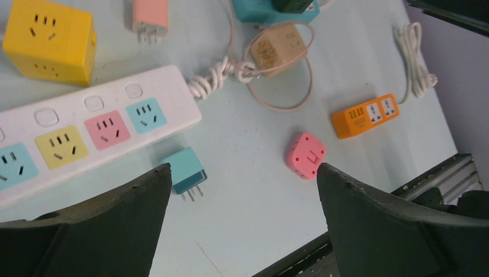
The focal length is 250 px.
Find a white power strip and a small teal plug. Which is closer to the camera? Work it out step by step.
White power strip: at (98, 124), depth ≈ 25.2 cm
Small teal plug: at (183, 171), depth ≈ 28.6 cm
Depths: 25.2 < 28.6
Closer to the camera: white power strip
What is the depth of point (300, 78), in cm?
43.2
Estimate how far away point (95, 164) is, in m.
0.244
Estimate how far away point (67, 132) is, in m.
0.238
